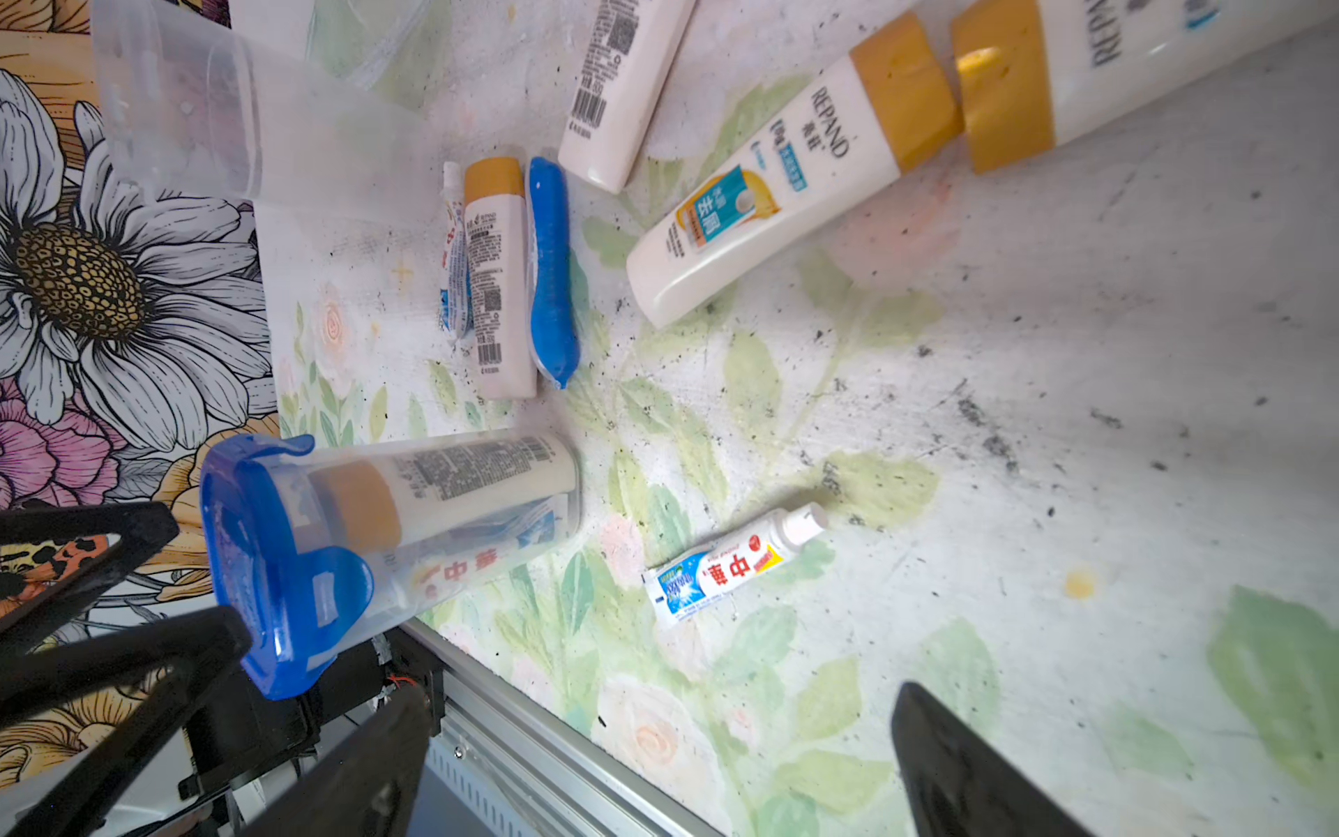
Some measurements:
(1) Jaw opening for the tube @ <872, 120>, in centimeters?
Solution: ~3.8 cm
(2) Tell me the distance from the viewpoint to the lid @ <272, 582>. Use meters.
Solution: ~0.149 m
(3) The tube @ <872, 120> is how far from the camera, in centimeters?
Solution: ~14.2 cm
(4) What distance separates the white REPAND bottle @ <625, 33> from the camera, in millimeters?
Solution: ~183 mm
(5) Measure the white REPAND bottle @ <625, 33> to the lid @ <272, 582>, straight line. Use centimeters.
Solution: ~22.2 cm
